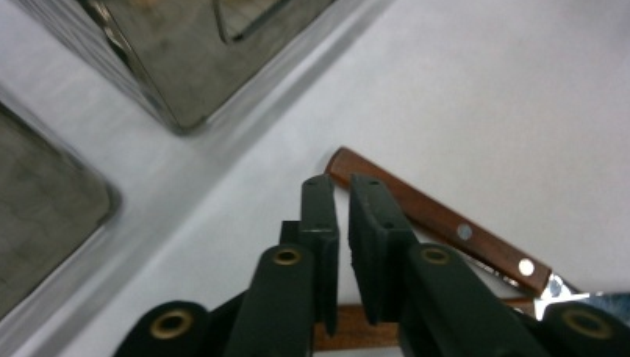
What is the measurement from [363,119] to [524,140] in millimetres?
78

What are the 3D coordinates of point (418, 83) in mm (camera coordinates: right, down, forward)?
(52, -48, 171)

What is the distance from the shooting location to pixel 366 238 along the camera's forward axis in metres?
0.09

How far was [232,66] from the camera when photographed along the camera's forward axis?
14.2cm

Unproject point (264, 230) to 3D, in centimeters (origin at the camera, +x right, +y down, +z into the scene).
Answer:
(-2.1, 2.2, 13.9)

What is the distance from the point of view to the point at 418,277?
0.07 meters

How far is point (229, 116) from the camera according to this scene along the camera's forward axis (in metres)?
0.16

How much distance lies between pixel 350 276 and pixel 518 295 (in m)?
0.07

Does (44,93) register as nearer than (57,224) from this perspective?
No

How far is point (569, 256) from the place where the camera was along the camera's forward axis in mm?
144

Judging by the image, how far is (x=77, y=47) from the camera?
145mm

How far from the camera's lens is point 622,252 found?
14.6 cm

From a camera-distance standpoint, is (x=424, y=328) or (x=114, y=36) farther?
(x=114, y=36)

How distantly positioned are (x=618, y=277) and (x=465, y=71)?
0.373ft

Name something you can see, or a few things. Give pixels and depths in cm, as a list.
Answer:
- riveted handle (451, 226): 13.5 cm

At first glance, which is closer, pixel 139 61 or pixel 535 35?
pixel 139 61

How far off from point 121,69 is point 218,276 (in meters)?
0.08

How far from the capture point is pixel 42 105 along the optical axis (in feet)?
0.50
